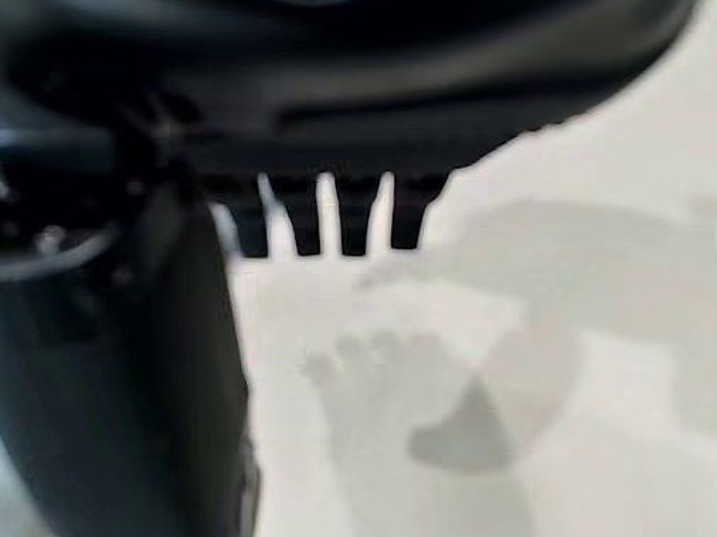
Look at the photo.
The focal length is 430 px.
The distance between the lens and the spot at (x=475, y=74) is 5.3 cm.
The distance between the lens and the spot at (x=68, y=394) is 6.1 cm.
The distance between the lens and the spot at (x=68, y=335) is 5.6 cm.
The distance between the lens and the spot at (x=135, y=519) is 7.6 cm.
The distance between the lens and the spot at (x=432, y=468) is 23.5 cm.
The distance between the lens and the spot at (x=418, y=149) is 7.0 cm.
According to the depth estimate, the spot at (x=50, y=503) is 7.2 cm from the camera.
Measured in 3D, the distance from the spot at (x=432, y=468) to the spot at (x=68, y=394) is 21.3 cm.
